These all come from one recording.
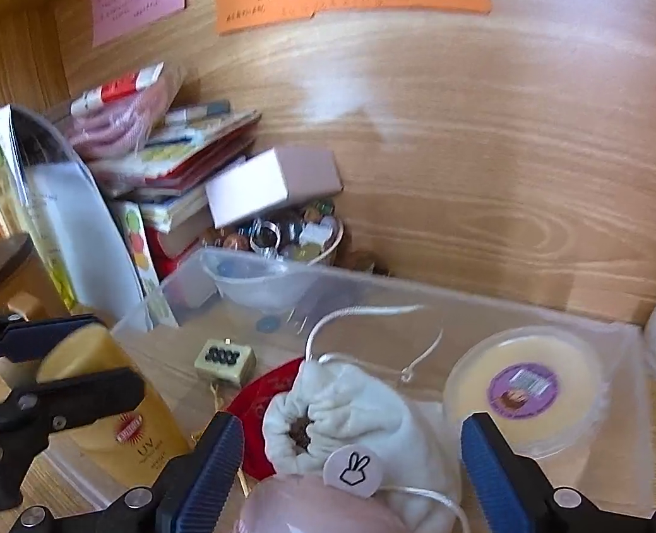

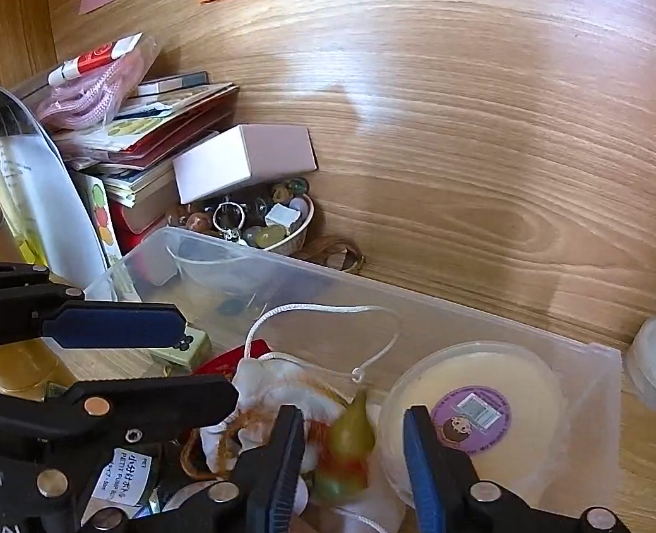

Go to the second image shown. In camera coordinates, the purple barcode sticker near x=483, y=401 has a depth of 4.7 in.
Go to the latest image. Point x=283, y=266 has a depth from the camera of 7.5 in.
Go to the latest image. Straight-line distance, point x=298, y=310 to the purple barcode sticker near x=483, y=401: 3.5 in.
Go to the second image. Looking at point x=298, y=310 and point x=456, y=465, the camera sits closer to point x=456, y=465.
